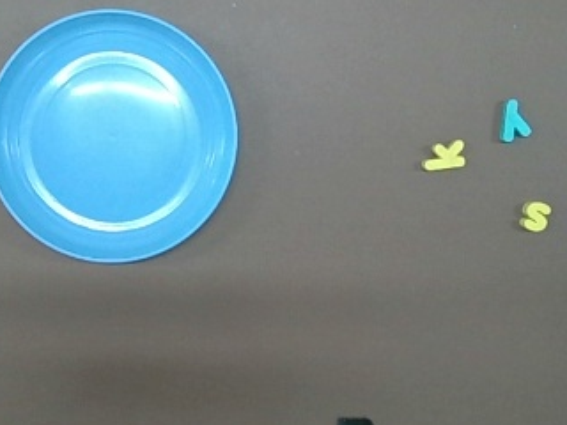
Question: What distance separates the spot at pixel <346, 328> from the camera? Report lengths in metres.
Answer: 0.593 metres.

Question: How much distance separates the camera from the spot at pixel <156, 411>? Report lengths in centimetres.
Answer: 57.3 centimetres.

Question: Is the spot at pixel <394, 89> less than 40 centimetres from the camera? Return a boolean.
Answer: False

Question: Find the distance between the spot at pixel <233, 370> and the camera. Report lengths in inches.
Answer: 22.8 inches.

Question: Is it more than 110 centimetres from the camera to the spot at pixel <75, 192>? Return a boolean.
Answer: False

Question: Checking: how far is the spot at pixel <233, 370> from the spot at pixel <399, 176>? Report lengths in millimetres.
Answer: 212 millimetres.

